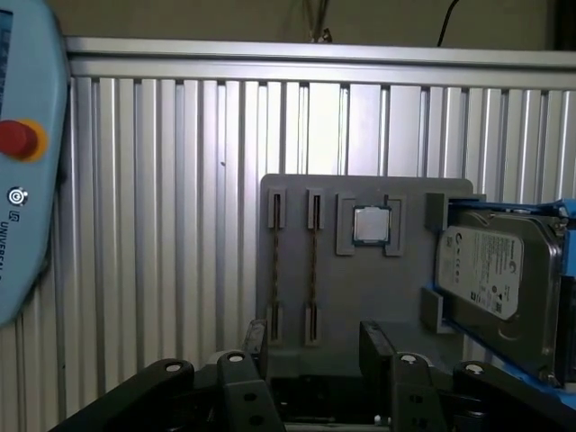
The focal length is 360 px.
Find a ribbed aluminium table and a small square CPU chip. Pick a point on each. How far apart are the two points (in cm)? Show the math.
Ribbed aluminium table: pixel (181, 180), depth ≈ 34.5 cm
Small square CPU chip: pixel (369, 226), depth ≈ 33.2 cm
Difference across the image ≈ 18.5 cm
Depth difference = 34.5 - 33.2 = 1.3 cm
Straight-line distance = √(difference across the image² + depth difference²) = √(18.5² + 1.3²) = 18.5 cm
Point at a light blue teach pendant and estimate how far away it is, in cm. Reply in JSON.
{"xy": [22, 180], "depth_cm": 30.8}
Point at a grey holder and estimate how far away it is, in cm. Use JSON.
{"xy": [360, 271], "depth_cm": 34.7}
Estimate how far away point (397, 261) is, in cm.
34.7
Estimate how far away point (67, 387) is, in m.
0.356
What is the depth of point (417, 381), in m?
0.095
